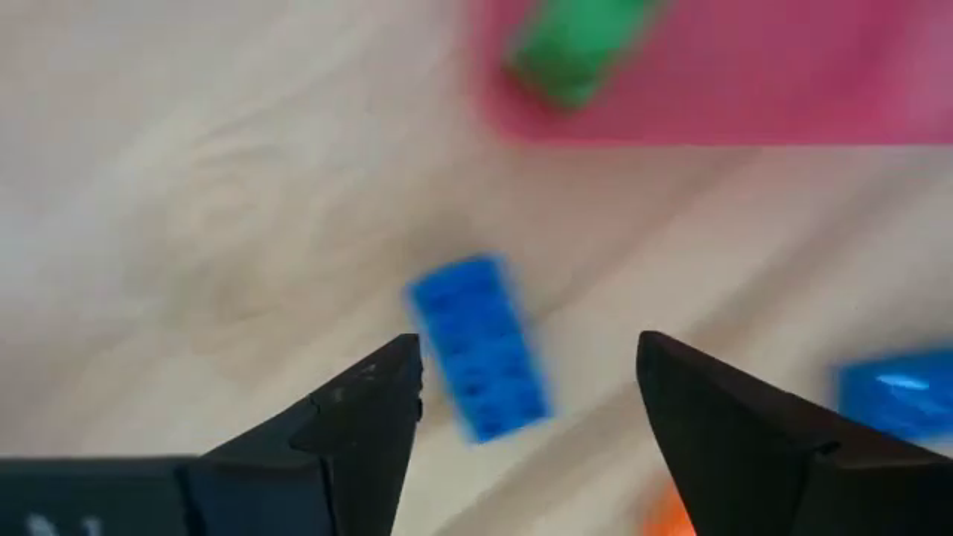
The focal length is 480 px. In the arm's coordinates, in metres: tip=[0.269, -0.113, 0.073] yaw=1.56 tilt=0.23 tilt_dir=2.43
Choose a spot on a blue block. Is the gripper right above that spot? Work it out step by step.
Blue block: at (481, 350)
Where the gripper would land: (484, 297)
Error right in the image ≈ -0.001 m
Error up in the image ≈ -0.020 m
Image right, in the arm's axes = (cos(yaw), sin(yaw)) = (cos(1.56), sin(1.56)) = (0.011, 1.000)
Image up, in the arm's axes = (-sin(yaw), cos(yaw)) = (-1.000, 0.011)
Move = error right * image right + error up * image up = -0.001 * (0.011, 1.000) + (-0.020) * (-1.000, 0.011) = (0.020, -0.001) m
New position = tip + move = (0.269, -0.113) + (0.020, -0.001) = (0.289, -0.114) m
Length of the move = sqrt(0.020^2 + (-0.001)^2) = 0.02002 m
Lined up (within 0.02 m)? 0.02002 >= 0.02, so no
